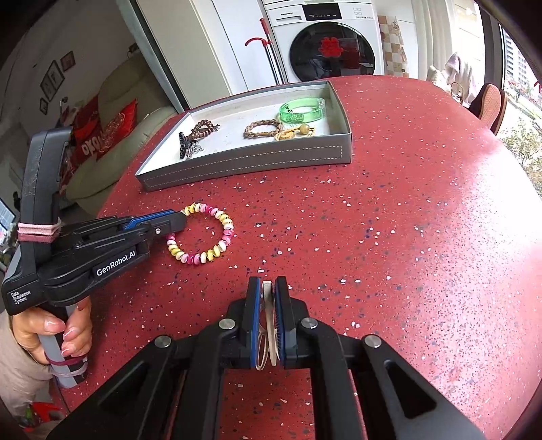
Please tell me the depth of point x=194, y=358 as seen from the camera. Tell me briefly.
5.4 centimeters or so.
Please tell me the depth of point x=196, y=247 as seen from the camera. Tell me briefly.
19.1 centimeters or so.
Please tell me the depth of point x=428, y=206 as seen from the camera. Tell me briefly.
14.4 centimeters or so.
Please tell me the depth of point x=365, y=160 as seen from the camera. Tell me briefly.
19.6 centimeters or so.
